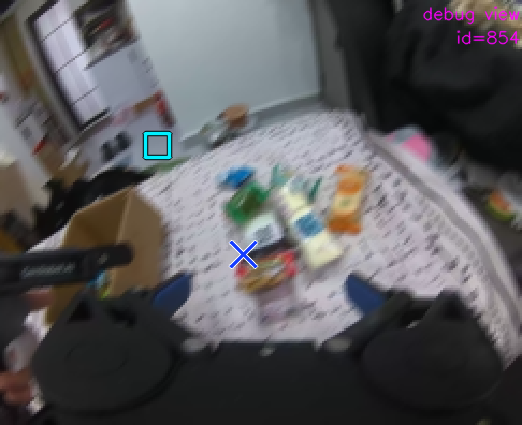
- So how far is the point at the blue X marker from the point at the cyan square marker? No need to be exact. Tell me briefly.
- That's roughly 157cm.
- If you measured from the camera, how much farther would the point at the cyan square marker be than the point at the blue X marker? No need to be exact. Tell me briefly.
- It's 125cm deeper.
